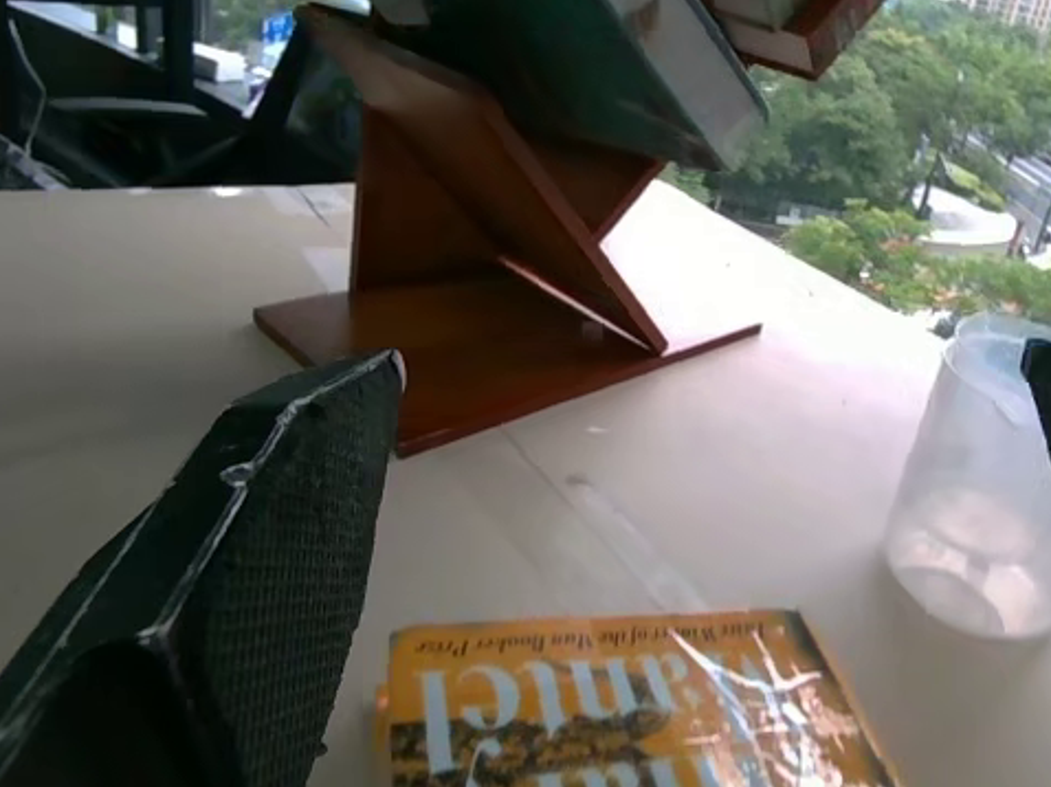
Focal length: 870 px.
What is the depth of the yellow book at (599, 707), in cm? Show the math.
Actual span ≈ 15.2 cm
Endpoints: (385, 707), (852, 707)
Span in pixels = 852 - 385 = 467 px
Distance from the camera = focal length * actual span / span in pixels = 870 * 15.2 / 467 = 28.3 cm
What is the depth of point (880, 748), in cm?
27.8
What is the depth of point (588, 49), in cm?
34.4
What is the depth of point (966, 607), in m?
0.358
